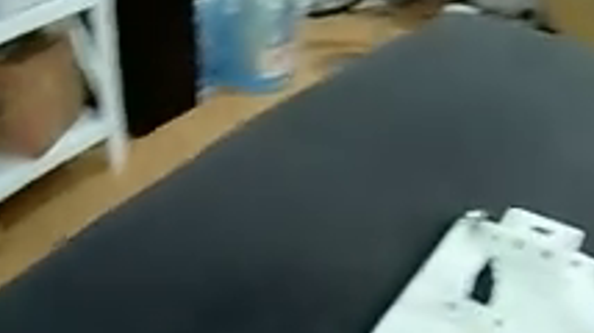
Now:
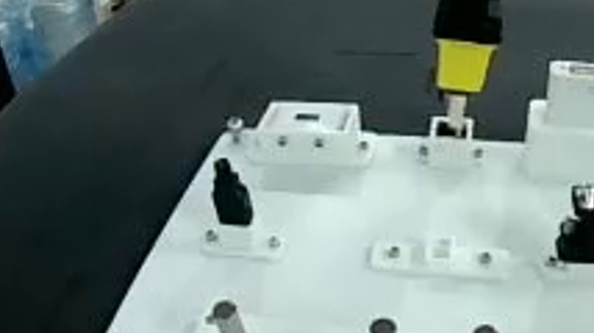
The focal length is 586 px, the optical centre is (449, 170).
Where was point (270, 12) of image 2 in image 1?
[502, 109]
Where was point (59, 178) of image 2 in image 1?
[314, 208]
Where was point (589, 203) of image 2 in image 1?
out of view
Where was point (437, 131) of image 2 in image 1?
out of view
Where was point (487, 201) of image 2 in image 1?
out of view
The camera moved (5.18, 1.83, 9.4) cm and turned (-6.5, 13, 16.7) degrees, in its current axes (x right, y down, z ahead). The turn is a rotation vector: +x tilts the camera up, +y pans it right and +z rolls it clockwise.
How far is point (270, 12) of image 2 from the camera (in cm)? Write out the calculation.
Match in image 1: (502, 109)
Lens distortion: too large to triangulate
Estimated depth: about 50.5 cm
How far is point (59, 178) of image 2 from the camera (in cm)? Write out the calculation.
Match in image 1: (314, 208)
Lens distortion: too large to triangulate
Estimated depth: about 30.1 cm
